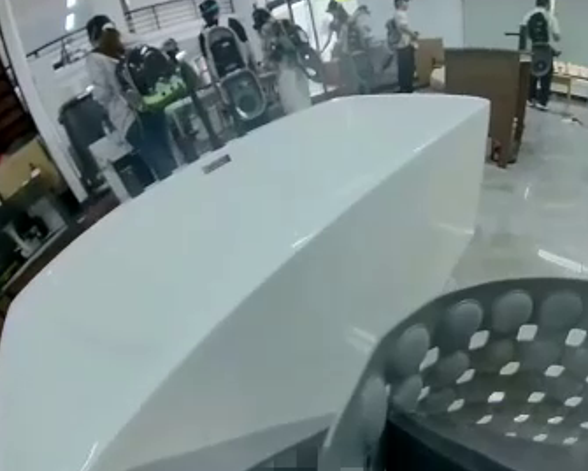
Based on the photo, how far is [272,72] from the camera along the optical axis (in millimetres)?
3000

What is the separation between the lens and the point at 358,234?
38.3cm

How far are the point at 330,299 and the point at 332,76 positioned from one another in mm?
4335

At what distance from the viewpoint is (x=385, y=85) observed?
13.852ft

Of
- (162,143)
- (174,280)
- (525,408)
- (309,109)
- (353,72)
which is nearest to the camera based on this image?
(525,408)

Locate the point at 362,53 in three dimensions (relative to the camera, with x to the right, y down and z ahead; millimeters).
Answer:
(862, -2812, 3709)

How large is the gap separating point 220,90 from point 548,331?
8.223ft

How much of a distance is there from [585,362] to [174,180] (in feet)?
3.08

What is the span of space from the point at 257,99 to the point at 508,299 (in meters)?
2.51

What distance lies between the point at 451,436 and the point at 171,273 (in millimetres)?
396

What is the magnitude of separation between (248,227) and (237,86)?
2.17 metres

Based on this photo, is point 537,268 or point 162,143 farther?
point 162,143

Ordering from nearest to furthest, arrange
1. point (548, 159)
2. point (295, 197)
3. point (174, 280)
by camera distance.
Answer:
point (174, 280), point (295, 197), point (548, 159)

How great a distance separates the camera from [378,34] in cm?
376.1

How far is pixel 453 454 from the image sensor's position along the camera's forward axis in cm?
5.2

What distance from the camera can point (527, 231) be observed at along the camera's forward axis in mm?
913

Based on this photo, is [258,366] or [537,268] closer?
[258,366]

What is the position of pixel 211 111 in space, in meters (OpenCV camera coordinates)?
(-0.866, -1.246, 2.740)

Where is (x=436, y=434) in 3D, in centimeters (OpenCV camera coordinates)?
(4.4, 6.6, 6.4)

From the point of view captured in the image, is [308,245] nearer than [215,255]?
Yes

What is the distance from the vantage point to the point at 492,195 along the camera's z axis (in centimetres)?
120.9

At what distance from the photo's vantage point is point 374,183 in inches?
15.31

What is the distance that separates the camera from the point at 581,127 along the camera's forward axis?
1838mm
